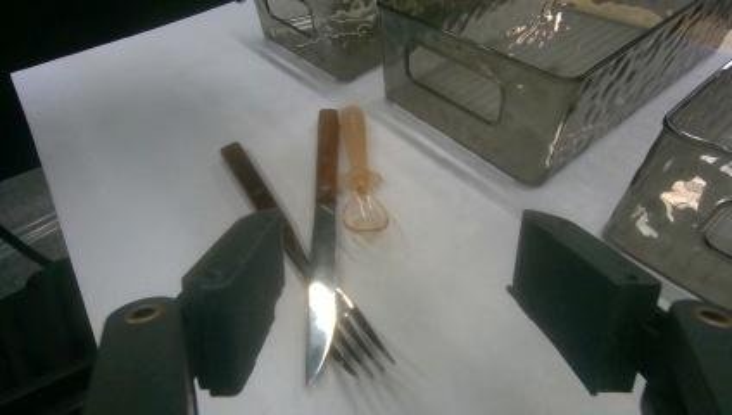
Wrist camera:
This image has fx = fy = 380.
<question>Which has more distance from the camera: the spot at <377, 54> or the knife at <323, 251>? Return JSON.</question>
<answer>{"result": "spot at <377, 54>"}</answer>
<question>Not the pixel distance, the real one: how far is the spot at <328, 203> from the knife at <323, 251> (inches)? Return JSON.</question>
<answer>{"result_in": 1.4}</answer>
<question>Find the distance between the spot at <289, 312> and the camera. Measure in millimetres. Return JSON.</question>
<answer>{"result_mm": 196}</answer>
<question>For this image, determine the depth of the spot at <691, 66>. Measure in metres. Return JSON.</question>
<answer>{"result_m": 0.300}</answer>
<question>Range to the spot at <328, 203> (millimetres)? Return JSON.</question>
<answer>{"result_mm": 234}</answer>
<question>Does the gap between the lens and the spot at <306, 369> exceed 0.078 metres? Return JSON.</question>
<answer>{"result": true}</answer>
